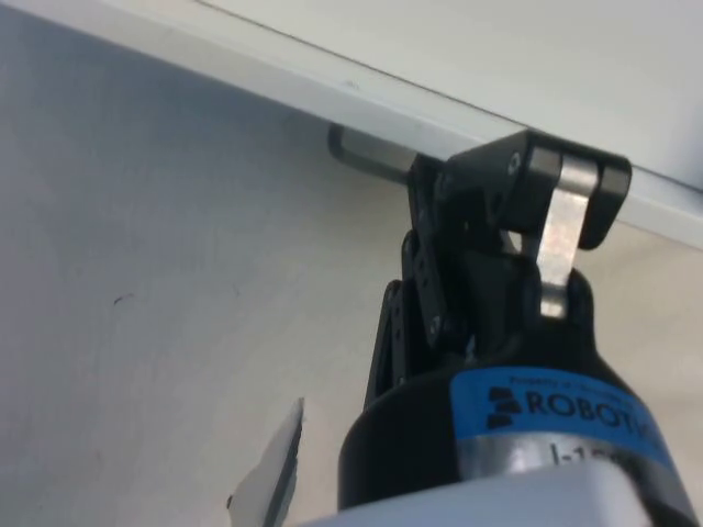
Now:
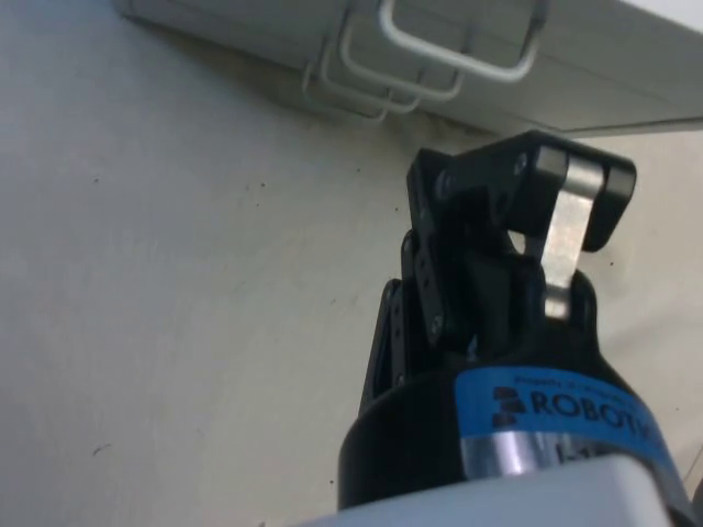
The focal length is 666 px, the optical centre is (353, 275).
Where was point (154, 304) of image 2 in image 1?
[188, 130]
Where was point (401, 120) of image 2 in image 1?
out of view
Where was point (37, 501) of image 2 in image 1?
[49, 351]
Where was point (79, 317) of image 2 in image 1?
[100, 139]
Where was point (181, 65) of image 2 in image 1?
out of view
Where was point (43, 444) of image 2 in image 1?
[56, 286]
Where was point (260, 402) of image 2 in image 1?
[308, 260]
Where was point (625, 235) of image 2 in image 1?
out of view
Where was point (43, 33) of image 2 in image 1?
out of view
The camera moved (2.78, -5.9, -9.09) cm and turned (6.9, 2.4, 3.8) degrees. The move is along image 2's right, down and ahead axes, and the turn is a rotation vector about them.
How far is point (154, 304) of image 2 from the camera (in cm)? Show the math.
Match in image 1: (188, 130)
Lens distortion: small
Without the rotation = (188, 130) rotated by (-6.9, -2.4, -3.8) degrees = (155, 223)
Shift in y = 223 - 304 = -81 px
Pixels from centre = 223 - 275 = -52 px
Depth = (focal length * move down - pixels from centre * move ahead) / shift = (666 * (-5.9) - (-52) * (-9.09)) / (-81) = (-3929.4 - 472.68) / (-81) = -4402.08 / (-81) = 54.3 cm
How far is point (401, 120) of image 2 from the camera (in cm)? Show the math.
Match in image 1: out of view, so can't triangulate
Depth by eye: about 57.0 cm
